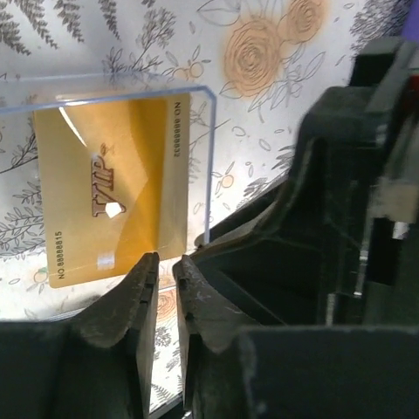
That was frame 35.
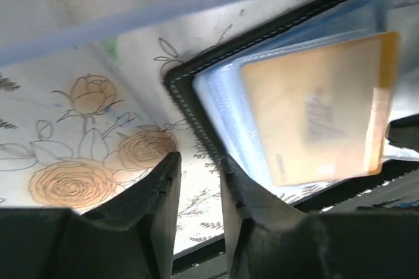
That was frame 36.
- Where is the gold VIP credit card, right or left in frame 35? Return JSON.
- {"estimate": "left"}
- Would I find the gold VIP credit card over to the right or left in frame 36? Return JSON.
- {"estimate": "right"}
